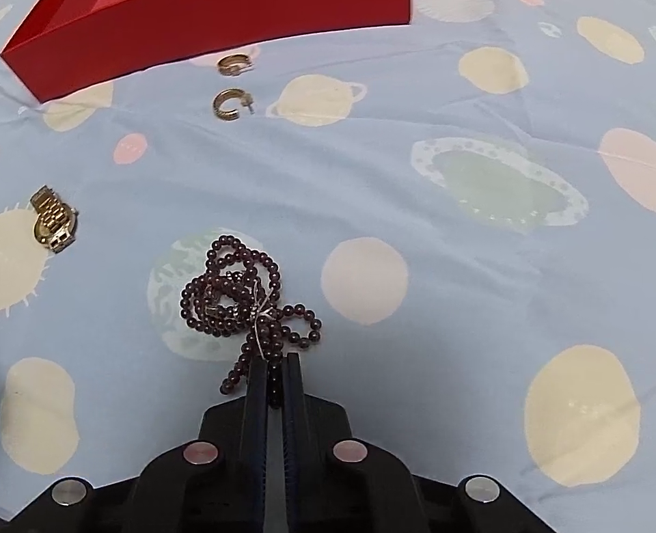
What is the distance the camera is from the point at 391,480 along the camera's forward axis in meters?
0.071

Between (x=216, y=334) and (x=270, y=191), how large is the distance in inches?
2.33

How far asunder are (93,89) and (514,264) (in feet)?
0.798

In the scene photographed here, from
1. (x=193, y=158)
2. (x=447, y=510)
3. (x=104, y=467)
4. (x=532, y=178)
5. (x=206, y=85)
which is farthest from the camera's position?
(x=206, y=85)

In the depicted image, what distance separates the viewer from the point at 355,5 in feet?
0.619

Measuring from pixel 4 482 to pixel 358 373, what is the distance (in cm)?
15.2

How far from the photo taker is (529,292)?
134 mm

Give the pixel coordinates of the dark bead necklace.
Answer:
[251,298]

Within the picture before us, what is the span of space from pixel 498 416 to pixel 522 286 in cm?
4.5

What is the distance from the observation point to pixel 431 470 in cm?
11.5

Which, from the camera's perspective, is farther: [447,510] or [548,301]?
[548,301]

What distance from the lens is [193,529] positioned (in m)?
0.063

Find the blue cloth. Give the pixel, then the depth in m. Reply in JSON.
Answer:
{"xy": [408, 189], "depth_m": 0.156}

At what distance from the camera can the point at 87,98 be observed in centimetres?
20.9

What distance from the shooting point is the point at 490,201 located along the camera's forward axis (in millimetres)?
150

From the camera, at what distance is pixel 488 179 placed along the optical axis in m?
0.154

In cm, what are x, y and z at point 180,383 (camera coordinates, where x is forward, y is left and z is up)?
(13.4, 4.9, -4.0)

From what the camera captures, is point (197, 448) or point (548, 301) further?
point (548, 301)

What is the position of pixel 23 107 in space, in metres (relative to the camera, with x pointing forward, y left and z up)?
(0.221, 0.206, 0.112)
